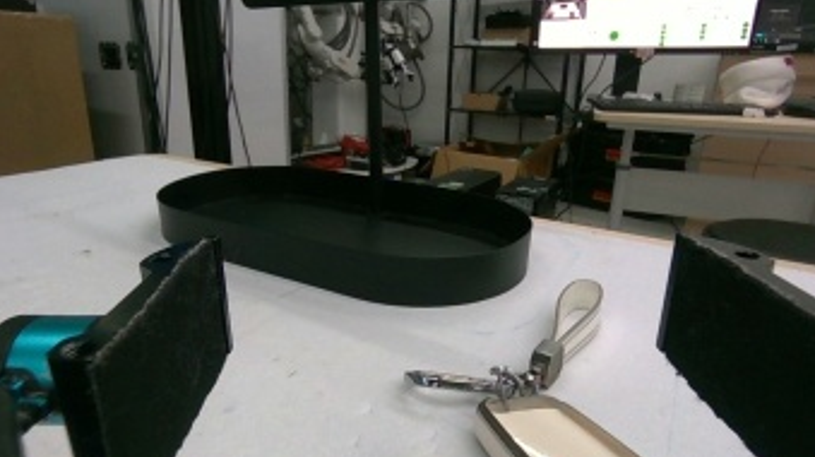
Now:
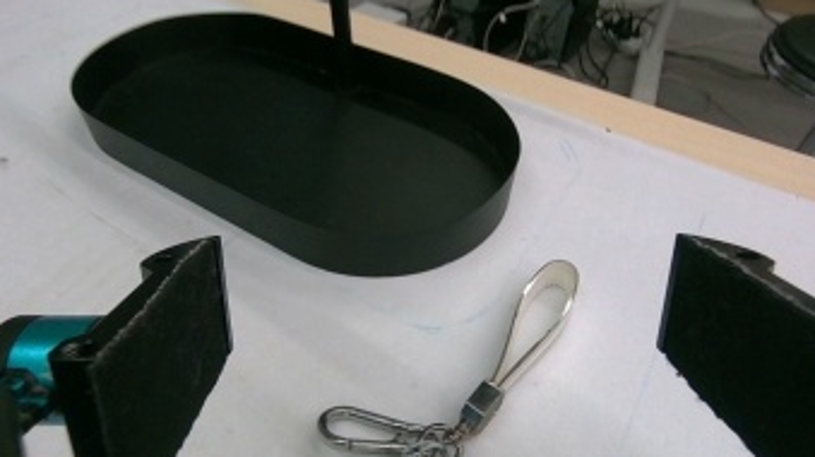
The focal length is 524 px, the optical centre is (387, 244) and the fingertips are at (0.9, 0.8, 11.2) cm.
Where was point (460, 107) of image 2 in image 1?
[475, 216]
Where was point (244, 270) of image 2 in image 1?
[311, 305]
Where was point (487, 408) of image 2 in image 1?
[553, 352]
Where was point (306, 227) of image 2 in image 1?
[361, 260]
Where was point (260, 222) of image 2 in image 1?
[321, 272]
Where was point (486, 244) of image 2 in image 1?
[516, 289]
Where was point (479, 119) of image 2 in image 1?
[491, 222]
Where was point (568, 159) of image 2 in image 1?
[568, 247]
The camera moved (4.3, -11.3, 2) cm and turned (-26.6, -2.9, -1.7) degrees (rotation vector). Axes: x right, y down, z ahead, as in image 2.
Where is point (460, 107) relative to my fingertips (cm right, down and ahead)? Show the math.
In image 1: (475, 216)
Lens distortion: small
Without the rotation = (475, 216) rotated by (26.6, 2.9, 1.7) degrees = (523, -53)
Shift in y = -53 - 107 = -160 px
Pixels from centre = -53 - 244 = -297 px
Depth = (focal length × move down - pixels from centre × move ahead) / shift = (524 × (-11.3) - (-297) × 2) / (-160) = (-5921.2 - (-594)) / (-160) = -5327.2 / (-160) = 33.3 cm
Right of the camera = (x - centre x) × depth / focal length = (460 - 387) × 33.3 / 524 = 4.6 cm
Down from the camera = (y - centre y) × depth / focal length = (107 - 244) × 33.3 / 524 = -8.7 cm
Offset = (right, down, depth) - fingertips = (4.6, -8.7, 33.3) - (0.9, 0.8, 11.2) = (3.7, -9.5, 22.1) cm
Between the fingers? no
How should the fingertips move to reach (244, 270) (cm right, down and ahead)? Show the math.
In image 1: (311, 305)
Lens distortion: small
Without the rotation = (311, 305) rotated by (26.6, 2.9, 1.7) degrees = (337, 52)
Shift in y = 52 - 270 = -218 px
Pixels from centre = 52 - 244 = -192 px
Depth = (focal length × move down - pixels from centre × move ahead) / shift = (524 × (-11.3) - (-192) × 2) / (-218) = (-5921.2 - (-384)) / (-218) = -5537.2 / (-218) = 25.4 cm
Right of the camera = (x - centre x) × depth / focal length = (244 - 387) × 25.4 / 524 = -6.9 cm
Down from the camera = (y - centre y) × depth / focal length = (270 - 244) × 25.4 / 524 = 1.3 cm
Offset = (right, down, depth) - fingertips = (-6.9, 1.3, 25.4) - (0.9, 0.8, 11.2) = (-7.8, 0.5, 14.2) cm
Between the fingers? no
